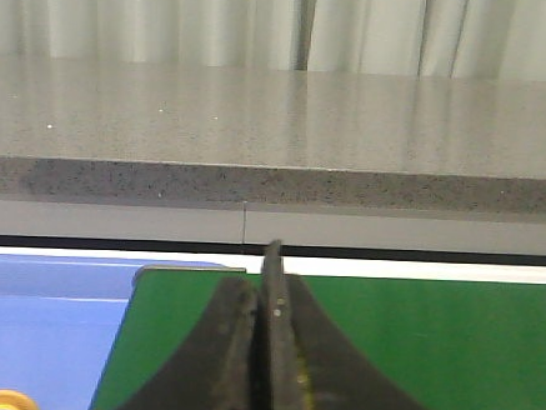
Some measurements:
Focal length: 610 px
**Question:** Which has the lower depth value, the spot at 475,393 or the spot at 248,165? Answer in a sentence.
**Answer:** Of the spot at 475,393 and the spot at 248,165, the one in front from the camera's view is the spot at 475,393.

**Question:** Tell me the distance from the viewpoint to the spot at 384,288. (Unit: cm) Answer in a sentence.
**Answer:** In camera coordinates, the spot at 384,288 has a depth of 43.7 centimetres.

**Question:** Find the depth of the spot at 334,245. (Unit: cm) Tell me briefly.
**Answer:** The spot at 334,245 is at a depth of 63.4 centimetres.

